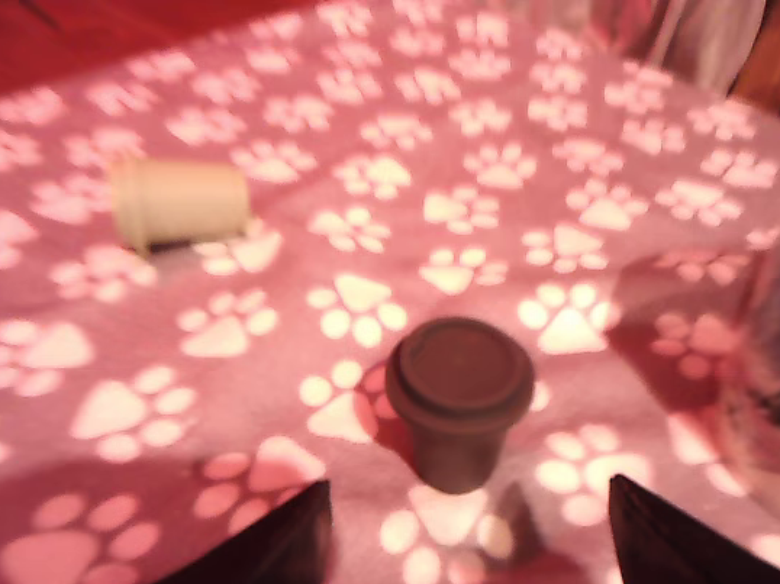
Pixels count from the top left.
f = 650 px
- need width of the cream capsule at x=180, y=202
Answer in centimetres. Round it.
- approximately 3 cm
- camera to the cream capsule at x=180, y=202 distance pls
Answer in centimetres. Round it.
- approximately 23 cm
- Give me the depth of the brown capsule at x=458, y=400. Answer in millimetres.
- approximately 145 mm
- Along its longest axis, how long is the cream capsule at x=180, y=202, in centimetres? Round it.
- approximately 4 cm
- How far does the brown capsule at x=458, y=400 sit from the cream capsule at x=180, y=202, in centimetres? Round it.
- approximately 14 cm
